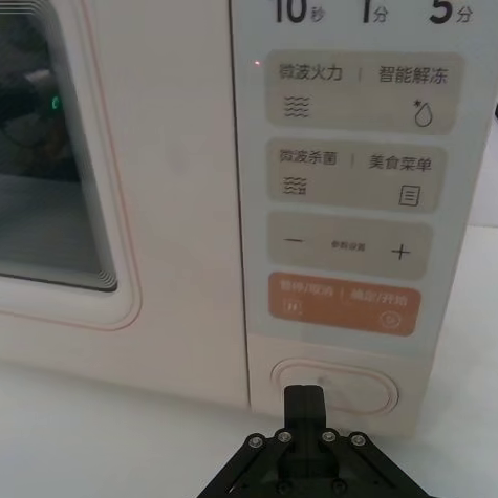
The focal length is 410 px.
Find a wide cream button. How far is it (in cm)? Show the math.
Position in the image: (351, 386)
Edges: (270, 377), (398, 398)
Span in pixels = √((398 − 270)² + (398 − 377)²) = 130 px
Actual span ≈ 5.7 cm
Depth = focal length × actual span / span in pixels = 410 × 5.7 / 130 = 18.0 cm
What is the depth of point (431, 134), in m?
0.12
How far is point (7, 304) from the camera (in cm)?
21.7
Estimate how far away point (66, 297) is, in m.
0.20
